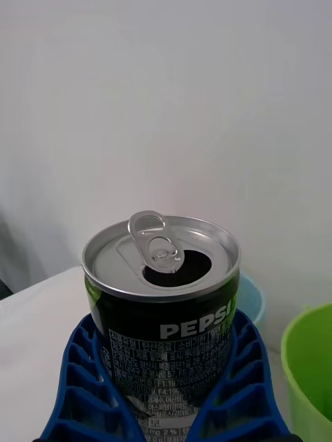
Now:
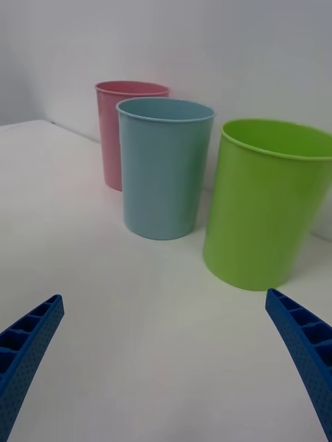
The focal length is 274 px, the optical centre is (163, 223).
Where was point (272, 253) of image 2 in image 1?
out of view
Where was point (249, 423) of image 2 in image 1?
out of view
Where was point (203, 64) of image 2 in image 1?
[230, 212]
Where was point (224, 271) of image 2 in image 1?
out of view
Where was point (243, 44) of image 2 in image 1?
[274, 189]
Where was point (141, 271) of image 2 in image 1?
out of view
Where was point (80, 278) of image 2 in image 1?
out of view
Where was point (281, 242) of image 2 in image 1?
out of view
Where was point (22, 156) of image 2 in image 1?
[51, 326]
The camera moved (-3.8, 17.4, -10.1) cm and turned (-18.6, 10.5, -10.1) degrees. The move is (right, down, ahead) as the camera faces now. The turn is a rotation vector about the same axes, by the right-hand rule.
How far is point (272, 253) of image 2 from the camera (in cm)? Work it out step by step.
In image 1: out of view, so can't triangulate
Depth by eye: about 37.5 cm
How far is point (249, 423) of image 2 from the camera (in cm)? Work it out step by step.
In image 1: out of view, so can't triangulate
Depth by eye: about 27.3 cm
